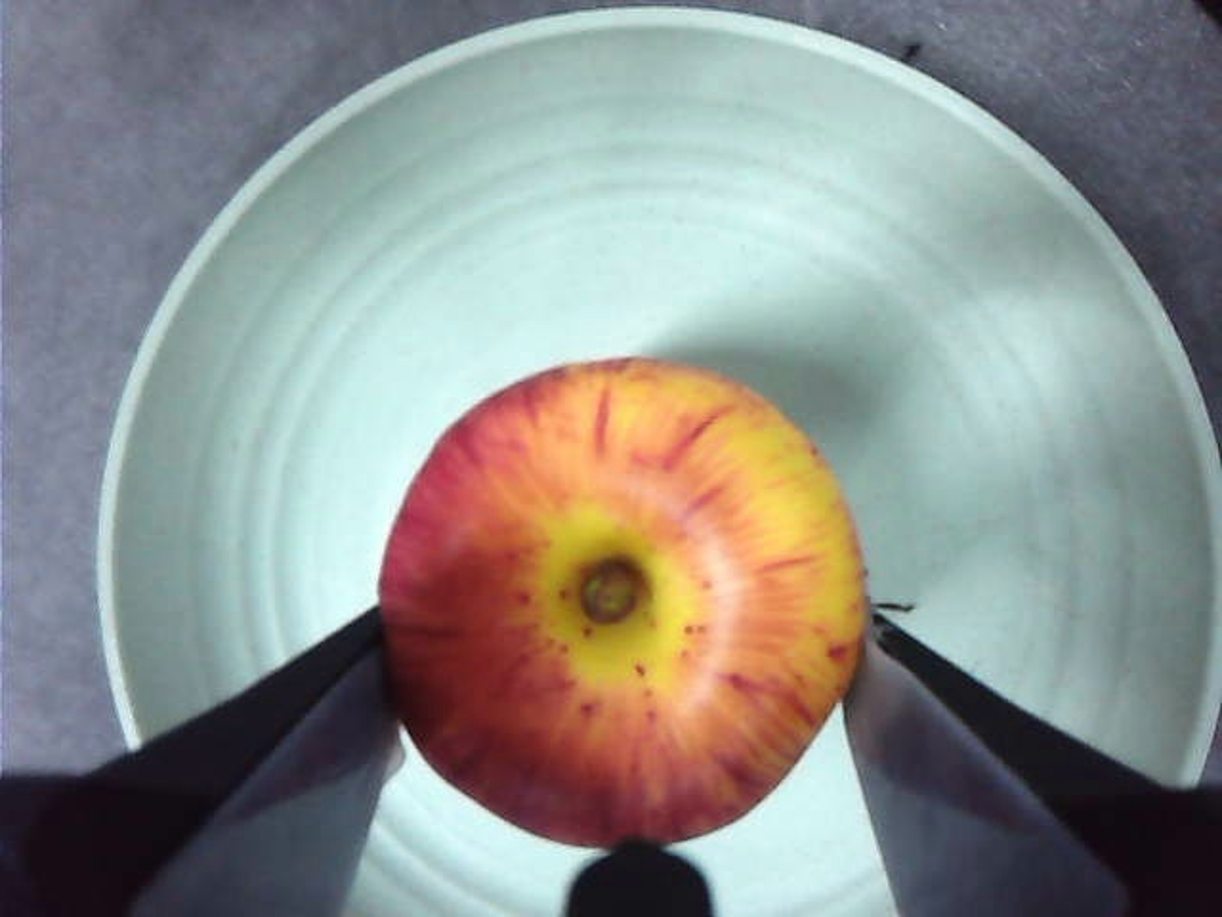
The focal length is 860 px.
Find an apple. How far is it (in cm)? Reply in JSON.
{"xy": [621, 587], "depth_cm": 10.6}
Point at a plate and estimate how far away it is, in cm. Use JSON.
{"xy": [739, 195], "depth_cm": 16.6}
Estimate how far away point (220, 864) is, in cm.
7.7
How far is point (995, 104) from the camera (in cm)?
16.8
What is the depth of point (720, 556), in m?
0.103
